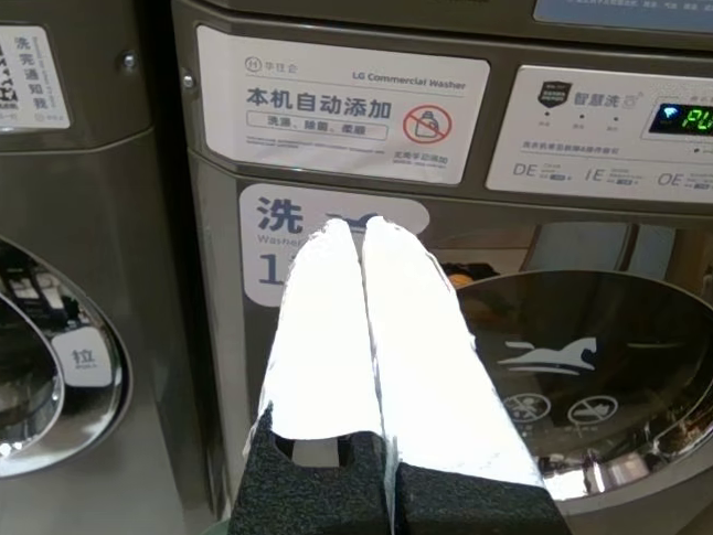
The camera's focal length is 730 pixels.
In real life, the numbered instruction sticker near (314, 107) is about 0.19 metres long.
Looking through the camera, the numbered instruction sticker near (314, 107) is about 0.50 metres away.
